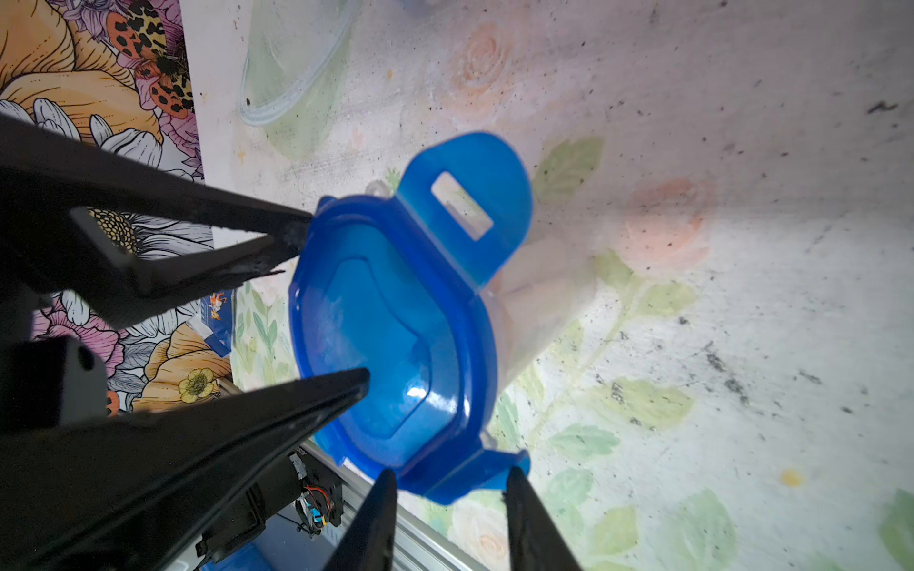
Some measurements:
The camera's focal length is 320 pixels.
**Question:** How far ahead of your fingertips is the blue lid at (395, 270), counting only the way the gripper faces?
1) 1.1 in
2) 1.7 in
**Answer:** 1) 1.1 in

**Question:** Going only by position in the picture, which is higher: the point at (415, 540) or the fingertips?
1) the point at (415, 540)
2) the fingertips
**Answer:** 2) the fingertips

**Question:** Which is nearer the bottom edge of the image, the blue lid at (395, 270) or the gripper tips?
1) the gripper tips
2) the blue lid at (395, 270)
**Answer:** 1) the gripper tips

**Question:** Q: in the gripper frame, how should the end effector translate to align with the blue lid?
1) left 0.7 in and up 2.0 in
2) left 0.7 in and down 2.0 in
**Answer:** 1) left 0.7 in and up 2.0 in

